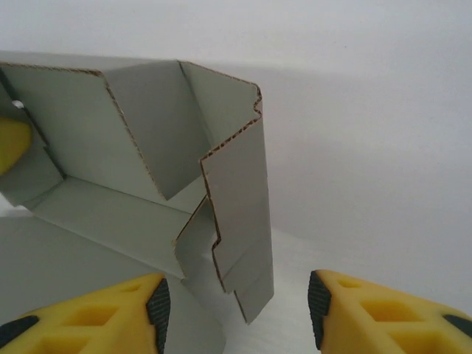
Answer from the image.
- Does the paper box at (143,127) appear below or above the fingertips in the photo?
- Above.
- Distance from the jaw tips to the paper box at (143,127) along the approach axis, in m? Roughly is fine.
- 0.04 m.
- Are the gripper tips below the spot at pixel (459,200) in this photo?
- Yes.
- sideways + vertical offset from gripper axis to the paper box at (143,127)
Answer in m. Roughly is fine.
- 0.04 m to the left, then 0.04 m up.
